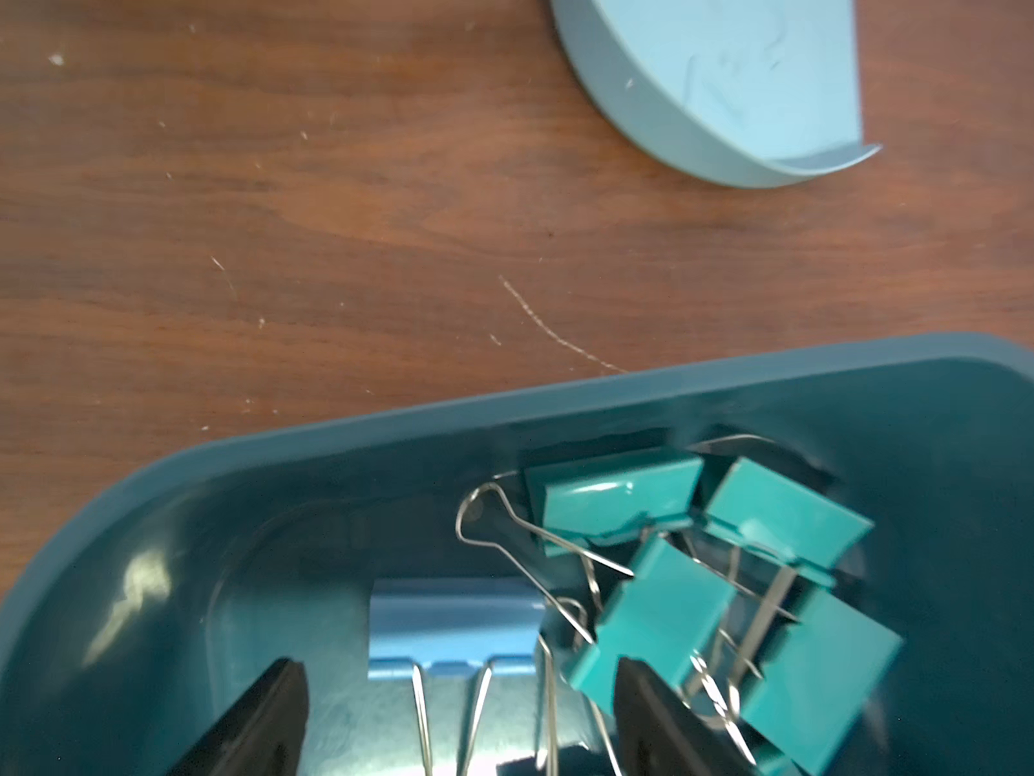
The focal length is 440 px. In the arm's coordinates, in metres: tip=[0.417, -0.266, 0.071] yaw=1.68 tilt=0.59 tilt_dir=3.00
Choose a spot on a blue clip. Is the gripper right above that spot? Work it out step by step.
Blue clip: pixel (451, 632)
Going straight down, the gripper lands at: (435, 607)
Gap right in the image ~ 0.004 m
Gap up in the image ~ -0.007 m
Image right, in the arm's axes = (cos(yaw), sin(yaw)) = (cos(1.68), sin(1.68)) = (-0.109, 0.994)
Image up, in the arm's axes = (-sin(yaw), cos(yaw)) = (-0.994, -0.109)
Move = gap right * image right + gap up * image up = 0.004 * (-0.109, 0.994) + (-0.007) * (-0.994, -0.109) = (0.007, 0.005) m
Goal = tip + move = (0.417, -0.266) + (0.007, 0.005) = (0.424, -0.261) m
Length of the move = sqrt(0.007**2 + 0.005**2) = 0.009 m
Lined up (within 0.02 m)? 0.009 < 0.02, so yes
